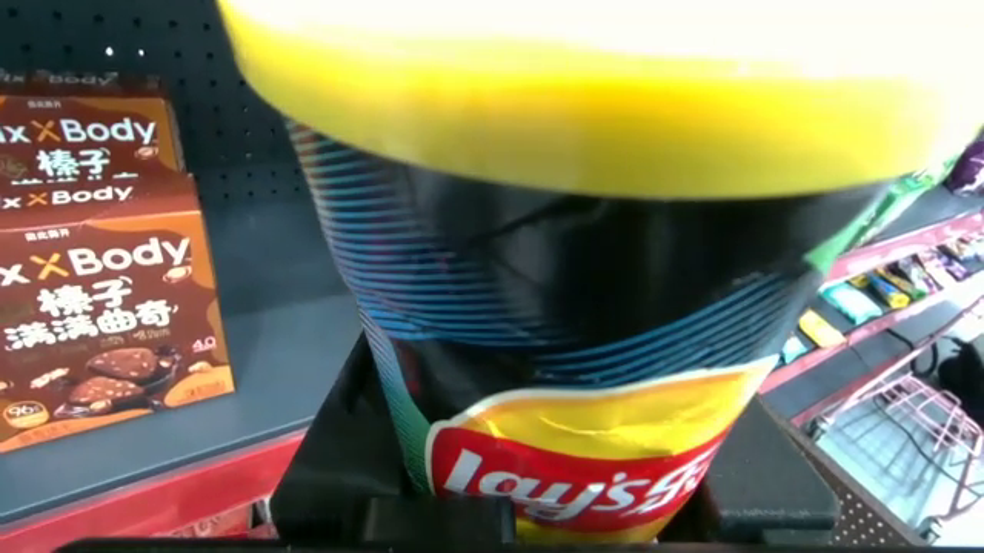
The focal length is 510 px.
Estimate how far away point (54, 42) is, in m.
0.380
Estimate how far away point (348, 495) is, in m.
0.074
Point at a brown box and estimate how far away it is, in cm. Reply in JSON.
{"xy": [114, 355], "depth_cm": 30.6}
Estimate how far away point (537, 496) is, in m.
0.068
